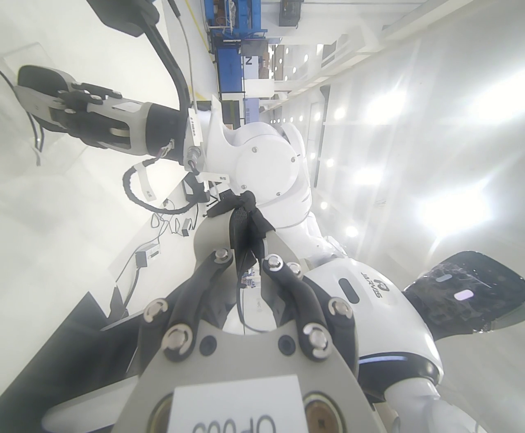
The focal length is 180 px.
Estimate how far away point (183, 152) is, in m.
0.198
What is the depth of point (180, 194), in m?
2.569
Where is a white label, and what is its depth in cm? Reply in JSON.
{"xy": [268, 405], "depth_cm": 4.7}
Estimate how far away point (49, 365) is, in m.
0.474
